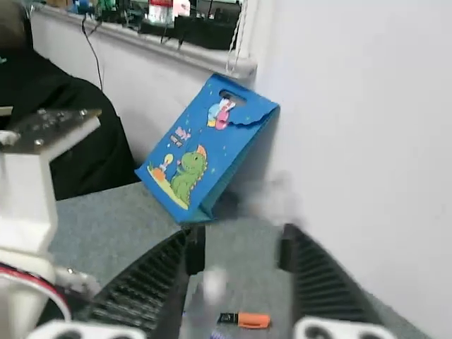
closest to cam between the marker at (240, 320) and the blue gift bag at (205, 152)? The marker
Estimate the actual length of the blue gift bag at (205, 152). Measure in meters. 0.28 meters
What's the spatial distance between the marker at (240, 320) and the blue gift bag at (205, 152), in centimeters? 30 centimeters
